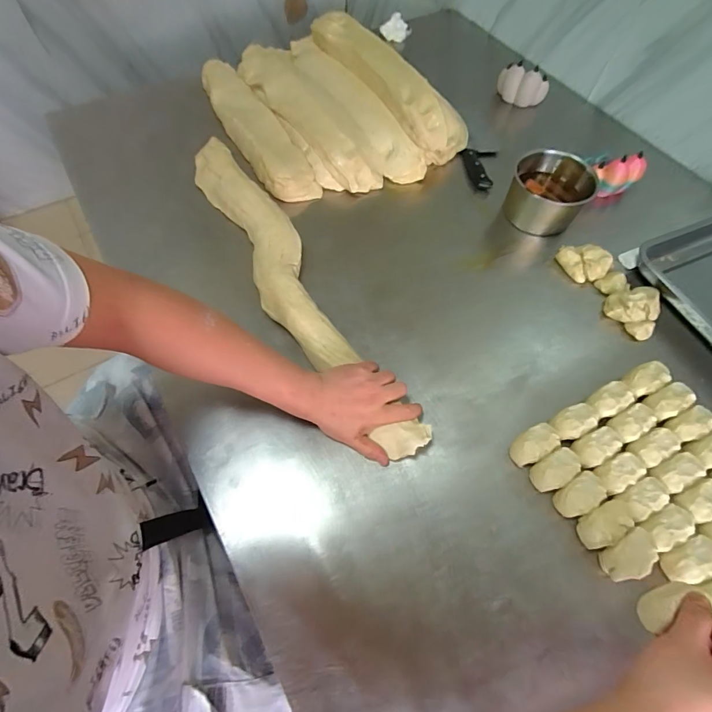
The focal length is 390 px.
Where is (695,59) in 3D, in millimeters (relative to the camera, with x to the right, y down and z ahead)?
(756, -659, 866)

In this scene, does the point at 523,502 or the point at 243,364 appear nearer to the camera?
the point at 243,364

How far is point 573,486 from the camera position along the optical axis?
0.520 meters

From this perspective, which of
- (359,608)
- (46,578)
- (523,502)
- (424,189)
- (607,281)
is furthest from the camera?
(424,189)

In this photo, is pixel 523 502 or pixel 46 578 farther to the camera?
pixel 523 502

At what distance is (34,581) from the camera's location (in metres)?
0.303

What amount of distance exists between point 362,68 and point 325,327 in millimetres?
765

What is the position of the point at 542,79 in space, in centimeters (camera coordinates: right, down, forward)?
(52.0, -77.1, 108.5)

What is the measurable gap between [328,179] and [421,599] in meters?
0.794

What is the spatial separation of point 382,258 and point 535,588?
0.593m

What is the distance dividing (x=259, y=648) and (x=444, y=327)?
0.538 meters

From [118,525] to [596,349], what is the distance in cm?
74.6

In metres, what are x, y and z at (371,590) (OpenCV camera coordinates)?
(0.020, 0.289, 0.480)

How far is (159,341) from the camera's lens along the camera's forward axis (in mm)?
423

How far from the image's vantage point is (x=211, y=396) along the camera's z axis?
59.3cm

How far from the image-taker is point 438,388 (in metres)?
0.620

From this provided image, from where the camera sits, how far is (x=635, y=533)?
49.6cm

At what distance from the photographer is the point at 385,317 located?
69.1 cm

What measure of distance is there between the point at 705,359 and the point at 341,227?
2.347 feet

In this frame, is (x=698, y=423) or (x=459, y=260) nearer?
(x=698, y=423)

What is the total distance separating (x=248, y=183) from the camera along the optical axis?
791mm

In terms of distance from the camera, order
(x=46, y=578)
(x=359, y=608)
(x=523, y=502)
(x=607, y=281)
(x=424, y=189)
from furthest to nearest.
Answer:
(x=424, y=189) → (x=607, y=281) → (x=523, y=502) → (x=359, y=608) → (x=46, y=578)

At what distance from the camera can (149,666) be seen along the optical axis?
421mm
